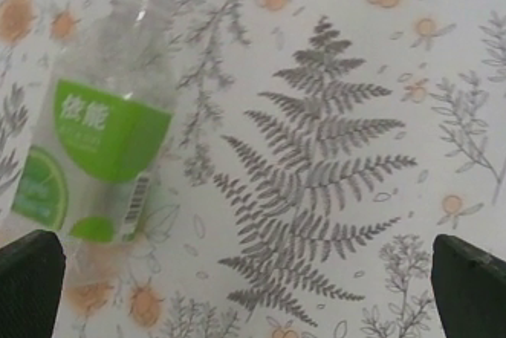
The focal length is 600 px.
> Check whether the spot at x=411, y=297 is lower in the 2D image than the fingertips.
yes
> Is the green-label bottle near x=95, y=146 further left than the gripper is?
yes
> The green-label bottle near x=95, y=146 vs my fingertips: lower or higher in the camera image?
higher
